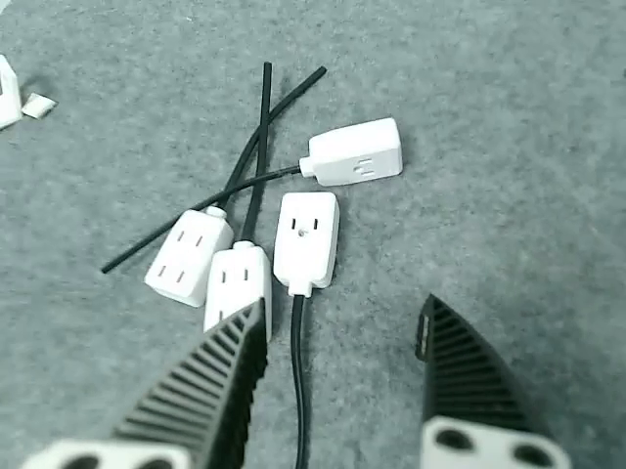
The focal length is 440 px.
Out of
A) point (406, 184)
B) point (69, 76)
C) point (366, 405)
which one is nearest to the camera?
point (366, 405)

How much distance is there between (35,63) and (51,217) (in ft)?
0.446

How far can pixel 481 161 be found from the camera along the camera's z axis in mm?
224

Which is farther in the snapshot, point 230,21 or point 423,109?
point 230,21

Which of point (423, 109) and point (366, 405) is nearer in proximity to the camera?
point (366, 405)

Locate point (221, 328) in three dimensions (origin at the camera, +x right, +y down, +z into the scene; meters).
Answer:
(-0.022, 0.023, 0.110)

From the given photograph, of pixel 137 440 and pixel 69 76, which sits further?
pixel 69 76

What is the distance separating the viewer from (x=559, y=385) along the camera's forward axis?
18.2 cm

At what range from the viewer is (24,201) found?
274mm

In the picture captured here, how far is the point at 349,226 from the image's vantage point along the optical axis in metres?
0.224

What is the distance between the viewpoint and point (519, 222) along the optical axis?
0.209 metres

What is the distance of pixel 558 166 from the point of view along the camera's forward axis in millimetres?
216

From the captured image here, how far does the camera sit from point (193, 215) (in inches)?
8.86

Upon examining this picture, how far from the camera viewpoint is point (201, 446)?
0.252 ft

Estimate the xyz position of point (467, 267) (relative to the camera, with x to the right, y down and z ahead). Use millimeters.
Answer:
(73, 15, 206)

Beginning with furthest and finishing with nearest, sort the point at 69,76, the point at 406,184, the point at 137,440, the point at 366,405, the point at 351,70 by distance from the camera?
the point at 69,76, the point at 351,70, the point at 406,184, the point at 366,405, the point at 137,440

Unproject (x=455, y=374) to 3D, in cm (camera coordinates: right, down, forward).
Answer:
(3.1, 2.9, 9.3)

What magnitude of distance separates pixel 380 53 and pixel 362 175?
88 mm

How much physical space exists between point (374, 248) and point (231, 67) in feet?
0.509

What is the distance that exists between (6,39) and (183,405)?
1.241 feet

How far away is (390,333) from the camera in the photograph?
20.1cm

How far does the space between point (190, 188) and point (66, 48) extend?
16.7cm

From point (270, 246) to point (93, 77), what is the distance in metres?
0.187
